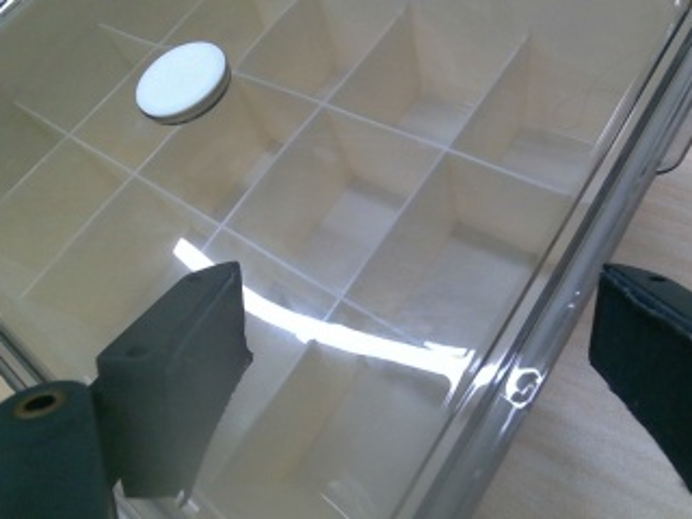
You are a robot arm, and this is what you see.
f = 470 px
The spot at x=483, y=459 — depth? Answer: 88 millimetres
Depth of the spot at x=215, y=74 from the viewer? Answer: 162 millimetres
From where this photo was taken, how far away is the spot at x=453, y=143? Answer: 163 millimetres
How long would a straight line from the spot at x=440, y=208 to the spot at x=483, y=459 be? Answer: 107 millimetres
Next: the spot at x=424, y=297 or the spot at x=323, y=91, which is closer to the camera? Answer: the spot at x=424, y=297
